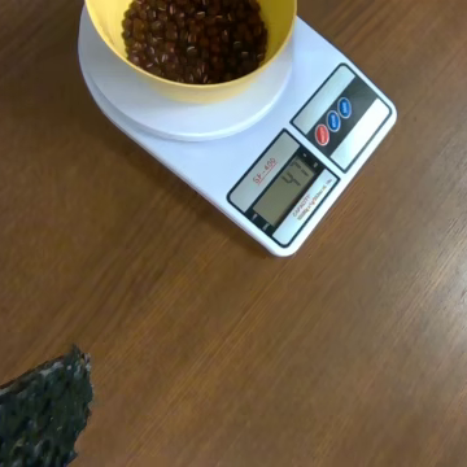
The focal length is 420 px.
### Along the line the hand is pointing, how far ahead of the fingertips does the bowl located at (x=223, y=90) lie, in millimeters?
188

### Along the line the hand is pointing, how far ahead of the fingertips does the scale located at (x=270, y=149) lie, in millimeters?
224

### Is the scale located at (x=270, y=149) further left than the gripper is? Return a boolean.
true

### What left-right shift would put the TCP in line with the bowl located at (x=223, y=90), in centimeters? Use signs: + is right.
-4.0

